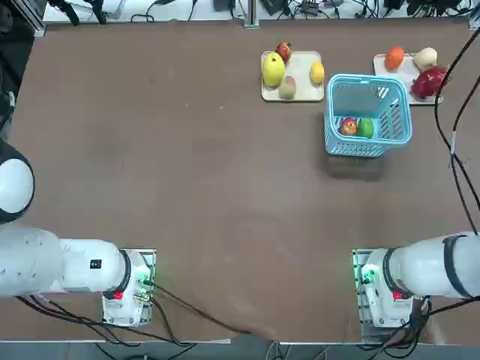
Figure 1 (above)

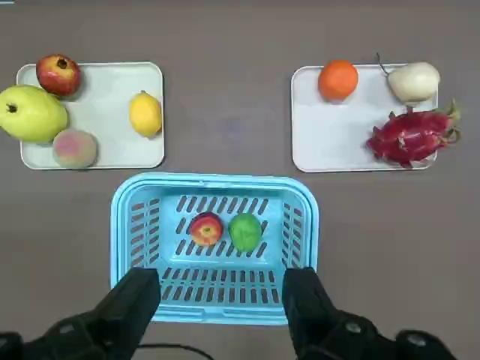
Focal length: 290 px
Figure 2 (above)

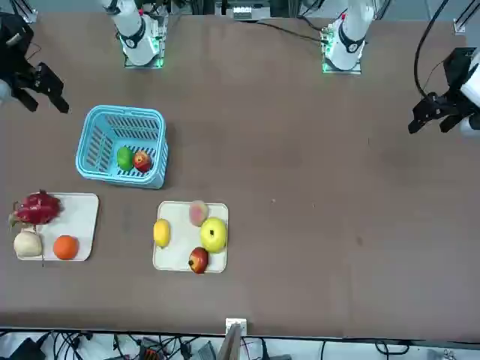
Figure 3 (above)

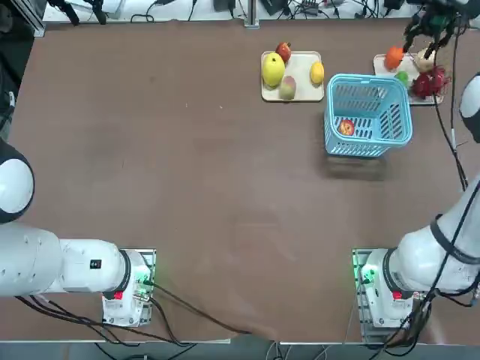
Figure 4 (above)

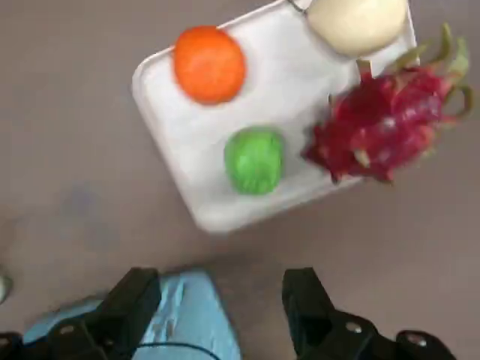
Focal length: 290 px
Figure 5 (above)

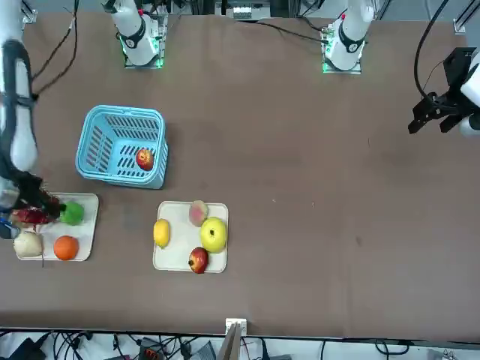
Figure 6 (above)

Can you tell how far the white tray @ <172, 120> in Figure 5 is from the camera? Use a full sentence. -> Seen from the camera, the white tray @ <172, 120> in Figure 5 lies at a depth of 33.7 centimeters.
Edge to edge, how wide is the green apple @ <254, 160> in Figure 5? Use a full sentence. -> The real width of the green apple @ <254, 160> in Figure 5 is roughly 6.5 centimeters.
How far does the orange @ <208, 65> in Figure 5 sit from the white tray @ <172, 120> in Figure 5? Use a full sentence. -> The Euclidean distance from the white tray @ <172, 120> in Figure 5 to the orange @ <208, 65> in Figure 5 measures 10.0 centimeters.
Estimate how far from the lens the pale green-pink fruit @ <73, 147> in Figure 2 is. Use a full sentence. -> The camera depth at the pale green-pink fruit @ <73, 147> in Figure 2 is 55.9 centimeters.
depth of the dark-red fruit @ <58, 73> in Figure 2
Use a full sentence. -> The dark-red fruit @ <58, 73> in Figure 2 sits 54.5 centimeters from the camera.
